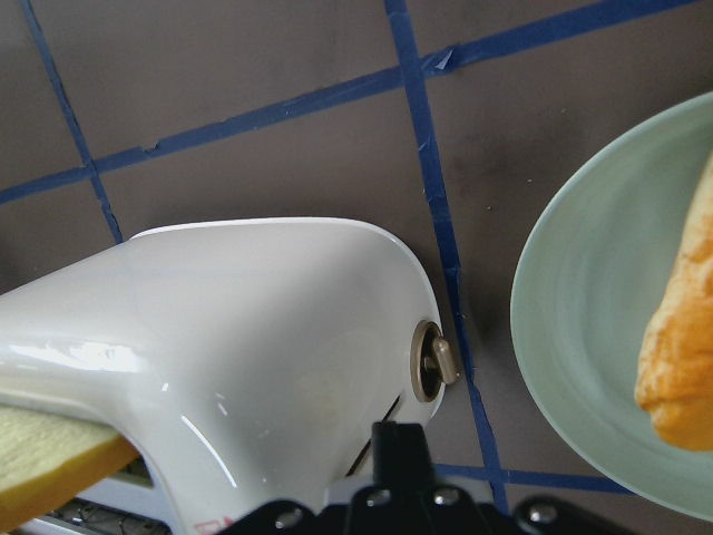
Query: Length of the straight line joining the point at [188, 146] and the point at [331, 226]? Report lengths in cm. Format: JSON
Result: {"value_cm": 11.7}
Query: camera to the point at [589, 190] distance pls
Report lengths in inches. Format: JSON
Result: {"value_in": 8.7}
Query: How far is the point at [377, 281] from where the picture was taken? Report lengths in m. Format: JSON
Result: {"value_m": 0.236}
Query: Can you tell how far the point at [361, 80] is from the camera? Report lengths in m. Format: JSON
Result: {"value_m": 0.261}
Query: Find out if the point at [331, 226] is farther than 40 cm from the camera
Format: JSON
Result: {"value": false}
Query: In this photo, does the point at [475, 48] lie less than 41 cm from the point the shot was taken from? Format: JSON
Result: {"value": true}
